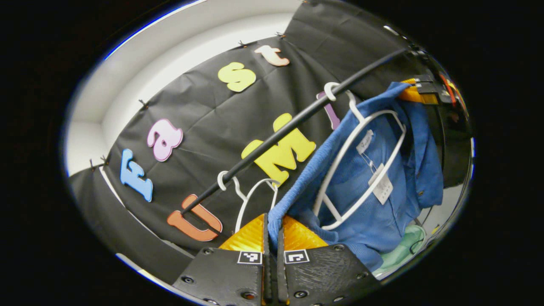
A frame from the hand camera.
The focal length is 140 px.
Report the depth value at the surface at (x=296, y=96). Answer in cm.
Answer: 68.5 cm.
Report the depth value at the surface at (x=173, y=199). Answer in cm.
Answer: 52.2 cm.
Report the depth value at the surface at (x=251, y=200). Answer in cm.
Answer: 62.8 cm.
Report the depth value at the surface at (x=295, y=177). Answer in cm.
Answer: 69.0 cm.
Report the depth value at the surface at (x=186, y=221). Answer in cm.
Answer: 53.1 cm.
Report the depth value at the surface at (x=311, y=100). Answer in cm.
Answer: 70.1 cm.
